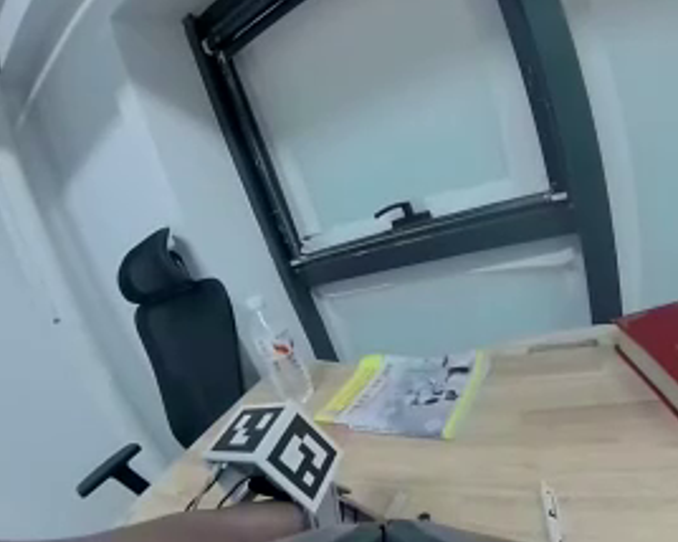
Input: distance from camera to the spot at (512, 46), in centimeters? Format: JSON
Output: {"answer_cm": 79.2}
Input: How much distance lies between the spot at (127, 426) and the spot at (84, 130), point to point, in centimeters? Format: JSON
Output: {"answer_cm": 109.1}
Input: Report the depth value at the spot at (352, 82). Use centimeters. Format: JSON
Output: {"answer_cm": 103.0}
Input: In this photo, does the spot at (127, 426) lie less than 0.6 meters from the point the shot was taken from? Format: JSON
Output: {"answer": false}
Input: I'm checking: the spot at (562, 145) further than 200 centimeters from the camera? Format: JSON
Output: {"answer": false}
